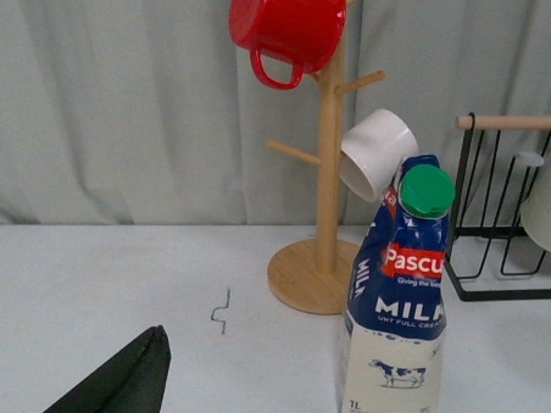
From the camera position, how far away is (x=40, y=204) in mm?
627

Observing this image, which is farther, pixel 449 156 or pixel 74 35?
pixel 449 156

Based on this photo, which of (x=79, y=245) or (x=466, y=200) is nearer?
(x=466, y=200)

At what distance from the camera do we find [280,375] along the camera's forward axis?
419 mm

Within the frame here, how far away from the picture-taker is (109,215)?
2.099 feet

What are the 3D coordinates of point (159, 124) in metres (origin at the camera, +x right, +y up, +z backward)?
(-0.126, 0.089, -0.547)

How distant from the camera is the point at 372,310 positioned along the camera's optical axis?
30.8 centimetres

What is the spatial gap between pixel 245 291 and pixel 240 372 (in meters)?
0.111

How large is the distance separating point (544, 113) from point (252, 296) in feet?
1.288

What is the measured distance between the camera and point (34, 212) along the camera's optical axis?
0.639 metres

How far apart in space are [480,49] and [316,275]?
297mm

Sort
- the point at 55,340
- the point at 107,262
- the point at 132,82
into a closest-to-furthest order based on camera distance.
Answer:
the point at 55,340, the point at 132,82, the point at 107,262

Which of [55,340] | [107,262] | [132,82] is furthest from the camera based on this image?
[107,262]

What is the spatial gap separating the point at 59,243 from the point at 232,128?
0.855 ft

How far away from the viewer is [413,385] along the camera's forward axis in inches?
13.25

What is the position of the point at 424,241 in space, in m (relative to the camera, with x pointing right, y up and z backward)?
(0.089, -0.021, -0.284)

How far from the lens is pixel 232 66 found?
0.515m

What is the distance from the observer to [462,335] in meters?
0.453

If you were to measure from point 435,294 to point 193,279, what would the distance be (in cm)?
31.4

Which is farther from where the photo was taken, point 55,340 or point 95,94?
point 95,94

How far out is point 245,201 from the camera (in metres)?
0.606

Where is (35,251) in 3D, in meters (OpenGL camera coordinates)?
(-0.284, -0.054, -0.599)

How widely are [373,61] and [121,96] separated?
0.872 feet
